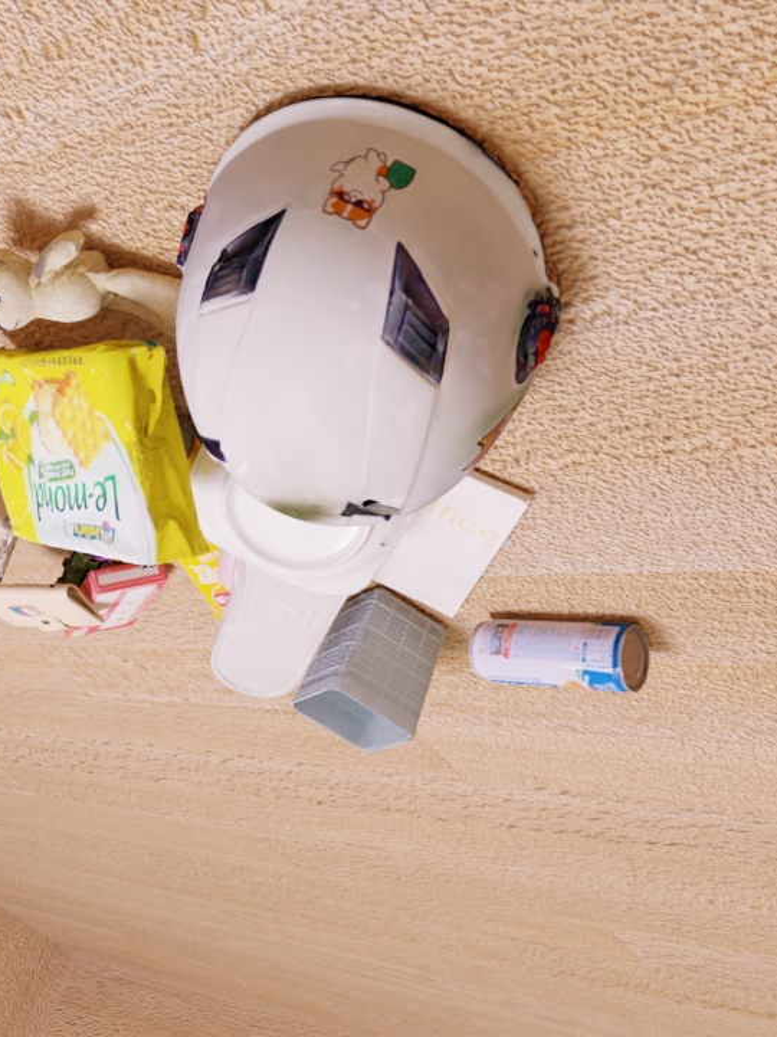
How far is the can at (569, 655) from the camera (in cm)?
106.4
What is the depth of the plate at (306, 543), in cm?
96.3
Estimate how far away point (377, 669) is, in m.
1.11
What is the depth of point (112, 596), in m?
1.32
